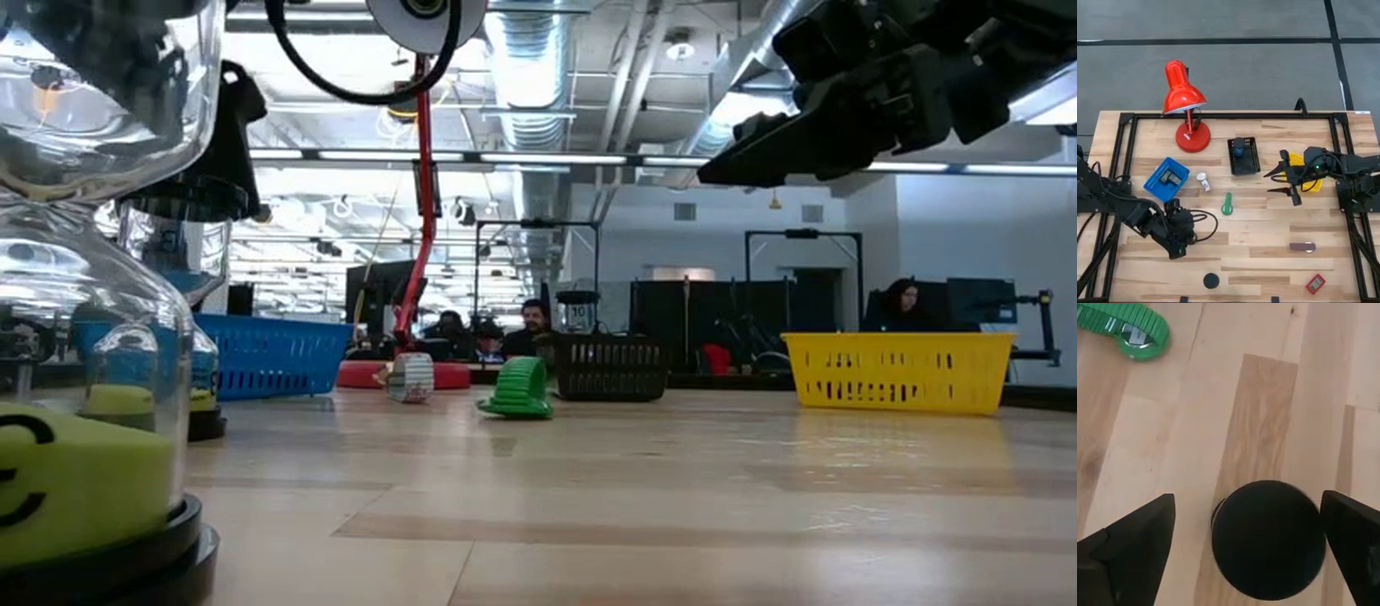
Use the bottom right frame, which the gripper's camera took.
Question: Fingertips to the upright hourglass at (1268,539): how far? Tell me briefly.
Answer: The gap between the jaw tips and the upright hourglass at (1268,539) is about 0.6in.

